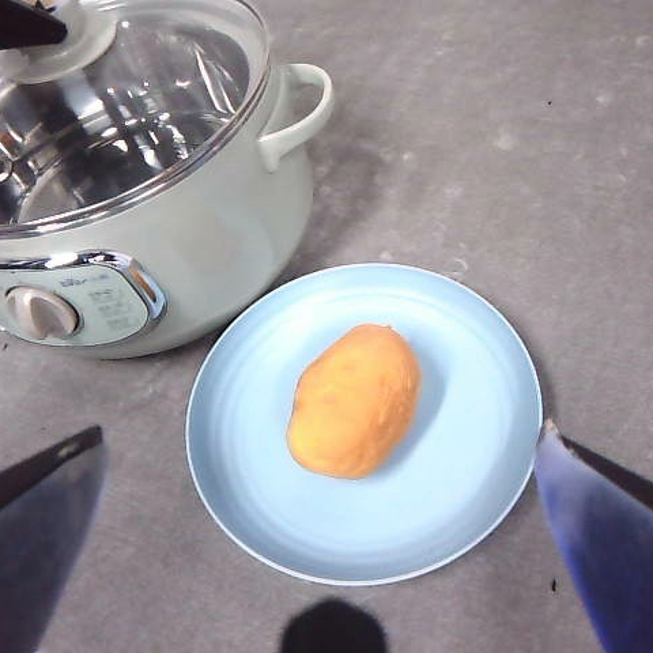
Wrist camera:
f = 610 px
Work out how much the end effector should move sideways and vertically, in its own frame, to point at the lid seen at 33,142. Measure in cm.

21.6 cm to the left, 3.3 cm up

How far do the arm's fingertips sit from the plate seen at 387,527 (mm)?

210 mm

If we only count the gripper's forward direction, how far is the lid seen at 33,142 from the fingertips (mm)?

364 mm

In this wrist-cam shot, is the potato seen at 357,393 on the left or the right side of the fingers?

right

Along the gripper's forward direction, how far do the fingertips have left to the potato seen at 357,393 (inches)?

6.4 in

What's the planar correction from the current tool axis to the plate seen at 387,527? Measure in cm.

3.4 cm to the right, 14.5 cm down

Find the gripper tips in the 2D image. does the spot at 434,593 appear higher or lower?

lower

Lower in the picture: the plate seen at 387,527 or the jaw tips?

the plate seen at 387,527

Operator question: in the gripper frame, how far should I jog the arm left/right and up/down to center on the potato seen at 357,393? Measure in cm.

1.7 cm to the right, 7.3 cm down

